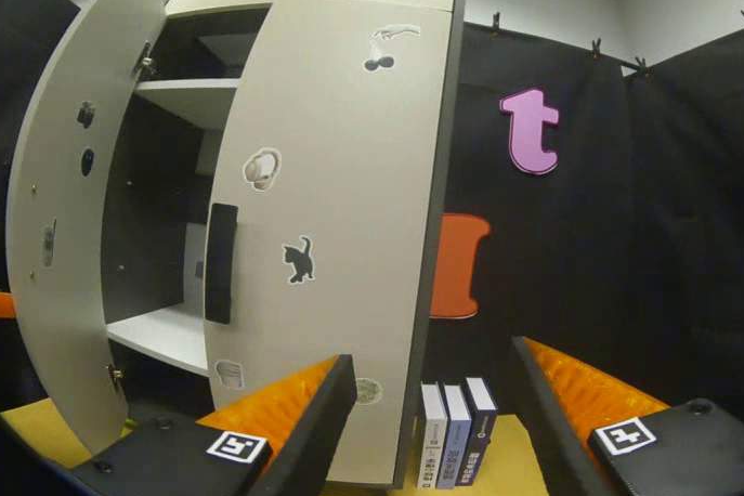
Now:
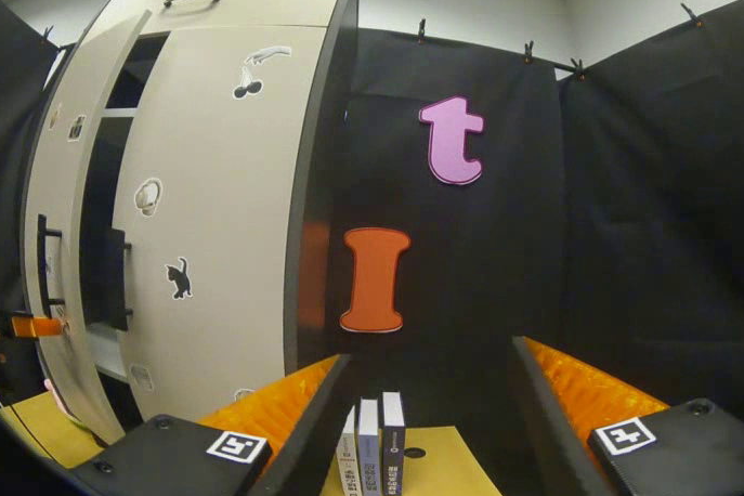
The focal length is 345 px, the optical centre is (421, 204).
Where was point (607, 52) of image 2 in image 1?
[668, 52]
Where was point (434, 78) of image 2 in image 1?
[512, 70]
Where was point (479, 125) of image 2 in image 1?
[554, 117]
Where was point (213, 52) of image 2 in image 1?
[335, 25]
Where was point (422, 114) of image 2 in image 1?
[503, 104]
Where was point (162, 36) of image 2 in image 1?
[263, 8]
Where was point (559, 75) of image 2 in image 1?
[624, 72]
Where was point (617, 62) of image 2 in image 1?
[681, 63]
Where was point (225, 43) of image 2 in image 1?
[347, 18]
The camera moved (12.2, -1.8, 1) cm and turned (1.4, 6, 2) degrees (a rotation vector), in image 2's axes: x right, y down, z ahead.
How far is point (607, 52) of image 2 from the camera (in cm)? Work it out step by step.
Match in image 1: (668, 52)
Lens distortion: too large to triangulate
Estimated depth ≈ 141.0 cm
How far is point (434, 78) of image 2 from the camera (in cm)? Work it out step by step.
Match in image 1: (512, 70)
Lens distortion: too large to triangulate
Estimated depth ≈ 104.5 cm
